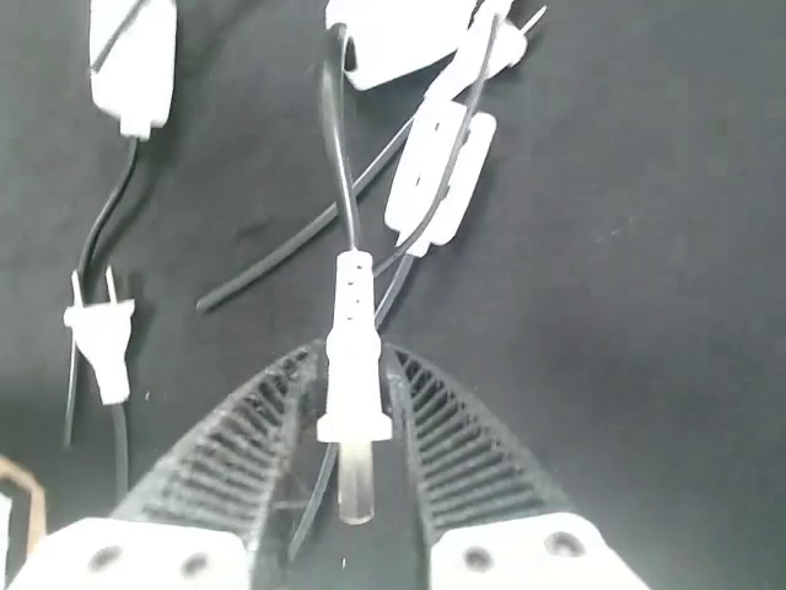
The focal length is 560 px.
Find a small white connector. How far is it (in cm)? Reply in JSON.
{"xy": [132, 82], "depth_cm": 21.0}
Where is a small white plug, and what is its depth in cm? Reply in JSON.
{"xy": [100, 326], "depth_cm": 22.4}
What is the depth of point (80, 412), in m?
0.233
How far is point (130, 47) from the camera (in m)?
0.209
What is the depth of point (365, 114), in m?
0.232
